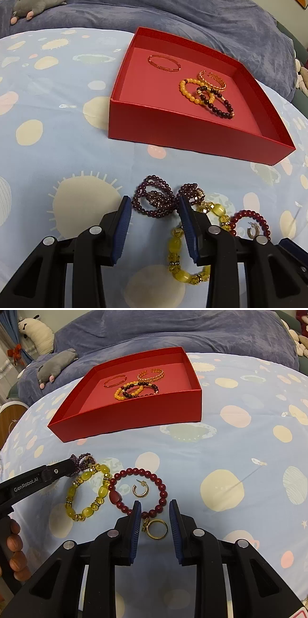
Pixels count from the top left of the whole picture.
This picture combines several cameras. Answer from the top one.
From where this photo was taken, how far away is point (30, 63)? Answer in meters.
0.189

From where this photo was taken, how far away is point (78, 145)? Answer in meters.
0.142

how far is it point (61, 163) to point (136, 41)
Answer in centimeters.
27.2

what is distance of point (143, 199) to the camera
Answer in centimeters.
13.4

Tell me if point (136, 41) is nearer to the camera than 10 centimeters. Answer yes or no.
no

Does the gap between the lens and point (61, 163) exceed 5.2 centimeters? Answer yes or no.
yes

